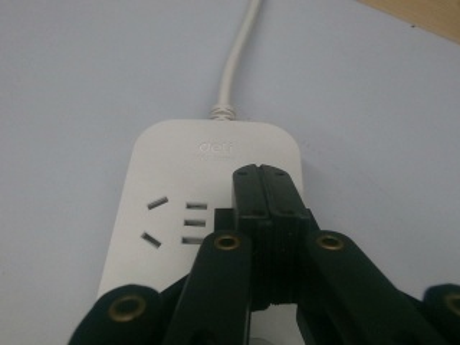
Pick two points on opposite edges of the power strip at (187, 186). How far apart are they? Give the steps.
True span ≈ 7.7 cm
Opposite edges: (110, 240), (275, 126)
Span in pixels = √((275 − 110)² + (240 − 126)²) = 201 px
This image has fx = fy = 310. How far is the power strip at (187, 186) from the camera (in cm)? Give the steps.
Depth = focal length × true span ÷ span in pixels = 310 × 7.7 ÷ 201 = 11.9 cm
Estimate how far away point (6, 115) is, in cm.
17.3
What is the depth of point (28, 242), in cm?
13.8
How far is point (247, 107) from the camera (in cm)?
17.7
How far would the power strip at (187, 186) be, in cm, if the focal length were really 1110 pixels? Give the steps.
Depth = focal length × true span ÷ span in pixels = 1110 × 7.7 ÷ 201 = 42.5 cm
